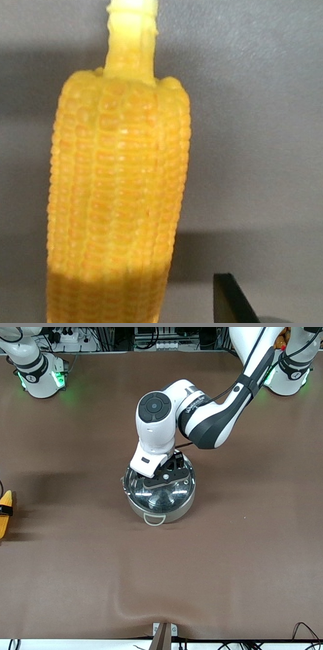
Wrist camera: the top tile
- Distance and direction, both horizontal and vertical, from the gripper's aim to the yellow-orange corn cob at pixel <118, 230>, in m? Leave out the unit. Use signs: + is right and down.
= (+0.007, -0.037)
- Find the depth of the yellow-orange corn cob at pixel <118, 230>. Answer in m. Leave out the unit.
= 0.120
